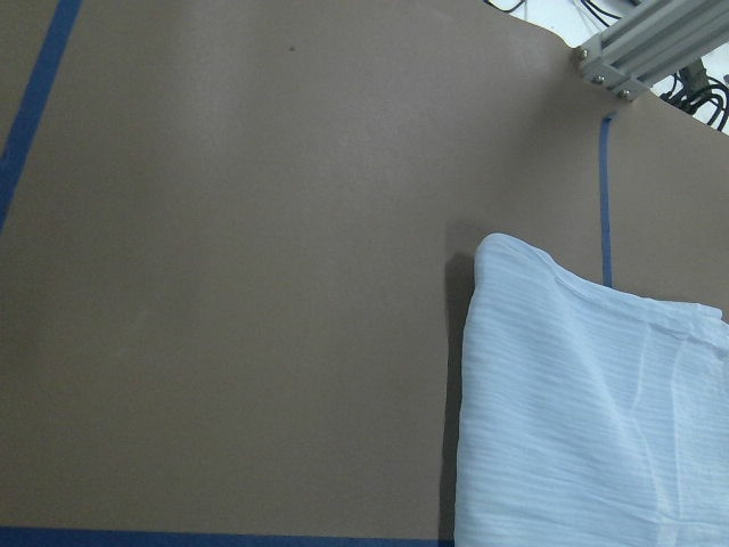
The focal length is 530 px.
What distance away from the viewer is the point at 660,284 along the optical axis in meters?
0.444

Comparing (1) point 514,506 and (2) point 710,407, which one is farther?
(2) point 710,407

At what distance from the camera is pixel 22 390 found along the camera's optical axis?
226mm

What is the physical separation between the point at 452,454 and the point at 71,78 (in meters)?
0.293

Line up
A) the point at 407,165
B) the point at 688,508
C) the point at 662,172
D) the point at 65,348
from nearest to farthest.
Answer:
the point at 65,348
the point at 407,165
the point at 688,508
the point at 662,172

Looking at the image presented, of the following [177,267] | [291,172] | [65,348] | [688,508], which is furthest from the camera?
[688,508]

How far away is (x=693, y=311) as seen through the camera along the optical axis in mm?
437

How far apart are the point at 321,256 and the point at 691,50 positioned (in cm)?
34.8

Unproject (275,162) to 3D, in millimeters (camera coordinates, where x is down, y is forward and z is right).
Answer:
(-66, 308, -52)

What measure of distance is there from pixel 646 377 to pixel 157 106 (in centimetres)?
38.8

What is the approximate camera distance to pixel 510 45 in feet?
1.409

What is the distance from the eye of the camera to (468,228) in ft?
1.195

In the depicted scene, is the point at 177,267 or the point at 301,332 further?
the point at 301,332

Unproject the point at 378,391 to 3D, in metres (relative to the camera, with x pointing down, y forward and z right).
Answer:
(0.066, 0.303, 0.008)

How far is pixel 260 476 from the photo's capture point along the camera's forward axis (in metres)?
0.262

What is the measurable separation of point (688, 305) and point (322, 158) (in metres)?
0.328

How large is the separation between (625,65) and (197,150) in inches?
14.20

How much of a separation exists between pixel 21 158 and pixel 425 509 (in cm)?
27.6

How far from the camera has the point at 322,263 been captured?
1.004ft

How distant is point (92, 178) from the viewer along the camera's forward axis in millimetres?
260

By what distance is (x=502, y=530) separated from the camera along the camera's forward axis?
307 millimetres

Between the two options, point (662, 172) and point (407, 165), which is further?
point (662, 172)

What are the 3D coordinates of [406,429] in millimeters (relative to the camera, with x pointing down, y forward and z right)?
(88, 306, 24)
